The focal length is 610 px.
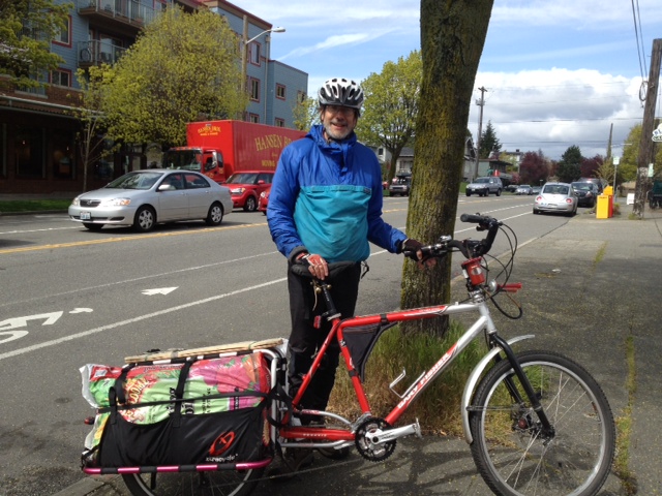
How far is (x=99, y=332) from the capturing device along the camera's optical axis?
6.18 metres

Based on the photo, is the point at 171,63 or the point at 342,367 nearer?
the point at 342,367

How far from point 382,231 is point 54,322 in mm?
4465

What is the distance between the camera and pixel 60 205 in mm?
22969

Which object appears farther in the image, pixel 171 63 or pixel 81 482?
pixel 171 63

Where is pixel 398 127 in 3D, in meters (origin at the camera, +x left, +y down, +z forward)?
(-6.08, -10.81, 54.94)

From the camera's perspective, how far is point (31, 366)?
5172mm

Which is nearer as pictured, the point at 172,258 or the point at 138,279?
the point at 138,279

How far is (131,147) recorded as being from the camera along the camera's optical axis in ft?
108

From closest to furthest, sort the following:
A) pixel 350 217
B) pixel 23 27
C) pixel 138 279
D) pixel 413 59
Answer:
1. pixel 350 217
2. pixel 138 279
3. pixel 23 27
4. pixel 413 59

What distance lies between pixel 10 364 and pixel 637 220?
22980 mm

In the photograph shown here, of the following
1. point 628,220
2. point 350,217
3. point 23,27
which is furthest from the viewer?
point 628,220

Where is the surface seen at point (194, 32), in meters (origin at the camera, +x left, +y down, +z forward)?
(6.16, -9.76, 27.72)

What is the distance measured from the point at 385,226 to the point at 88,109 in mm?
25806

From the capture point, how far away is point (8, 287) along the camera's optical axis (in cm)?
803

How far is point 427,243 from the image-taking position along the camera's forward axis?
14.0ft

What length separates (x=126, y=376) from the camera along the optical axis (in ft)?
9.01

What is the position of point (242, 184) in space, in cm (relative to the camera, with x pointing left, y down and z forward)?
(335, -241, 2319)

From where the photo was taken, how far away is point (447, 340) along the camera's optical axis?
4227mm

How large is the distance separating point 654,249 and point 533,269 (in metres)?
4.63

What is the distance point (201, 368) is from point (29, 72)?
19946mm

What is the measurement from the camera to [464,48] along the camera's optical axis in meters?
4.25

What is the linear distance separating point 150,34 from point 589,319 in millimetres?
26212
